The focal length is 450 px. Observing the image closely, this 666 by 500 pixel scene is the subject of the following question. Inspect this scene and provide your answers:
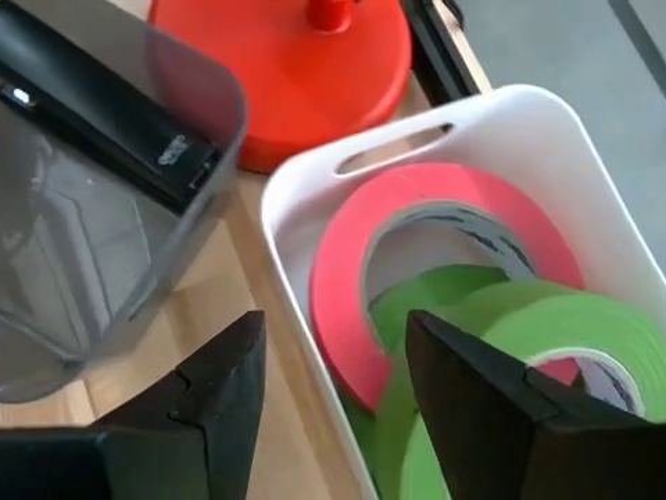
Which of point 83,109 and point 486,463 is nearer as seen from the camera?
point 486,463

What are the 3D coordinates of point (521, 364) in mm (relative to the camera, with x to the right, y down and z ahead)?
(32, 20, 79)

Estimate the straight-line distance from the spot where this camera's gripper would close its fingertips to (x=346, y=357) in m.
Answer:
0.073

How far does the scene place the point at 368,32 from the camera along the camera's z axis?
24.8 cm

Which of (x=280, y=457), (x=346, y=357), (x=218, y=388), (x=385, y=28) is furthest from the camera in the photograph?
(x=385, y=28)

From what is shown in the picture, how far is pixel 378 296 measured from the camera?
0.721ft

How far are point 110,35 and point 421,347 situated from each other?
0.187m

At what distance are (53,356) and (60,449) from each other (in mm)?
208

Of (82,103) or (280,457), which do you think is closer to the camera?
(82,103)

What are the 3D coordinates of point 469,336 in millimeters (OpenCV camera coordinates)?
(27, 17, 91)

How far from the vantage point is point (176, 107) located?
201 mm

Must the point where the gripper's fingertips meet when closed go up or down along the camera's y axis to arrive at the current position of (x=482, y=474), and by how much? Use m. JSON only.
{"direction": "down", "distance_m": 0.018}

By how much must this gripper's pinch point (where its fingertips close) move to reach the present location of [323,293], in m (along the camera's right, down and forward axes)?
(-0.006, -0.001, 0.075)

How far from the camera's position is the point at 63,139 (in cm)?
22.4

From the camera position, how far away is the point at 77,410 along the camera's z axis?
0.664 feet

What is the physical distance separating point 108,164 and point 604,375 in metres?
0.236

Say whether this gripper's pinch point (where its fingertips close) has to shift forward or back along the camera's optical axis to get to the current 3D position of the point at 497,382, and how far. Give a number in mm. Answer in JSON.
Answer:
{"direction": "back", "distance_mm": 38}

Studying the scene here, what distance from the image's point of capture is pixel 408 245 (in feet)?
0.744

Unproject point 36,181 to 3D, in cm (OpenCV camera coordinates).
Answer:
(-15.4, -3.6, 22.1)

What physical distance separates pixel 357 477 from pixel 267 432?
47 millimetres

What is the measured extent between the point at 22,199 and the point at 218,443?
217mm

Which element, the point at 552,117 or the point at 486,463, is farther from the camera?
the point at 552,117

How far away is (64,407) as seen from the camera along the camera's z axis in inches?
7.94

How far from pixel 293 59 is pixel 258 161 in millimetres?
58

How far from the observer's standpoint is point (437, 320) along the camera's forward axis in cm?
10.1

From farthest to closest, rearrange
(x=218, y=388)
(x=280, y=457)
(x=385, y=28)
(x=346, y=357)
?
(x=385, y=28), (x=280, y=457), (x=346, y=357), (x=218, y=388)

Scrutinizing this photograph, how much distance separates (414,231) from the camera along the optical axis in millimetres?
228
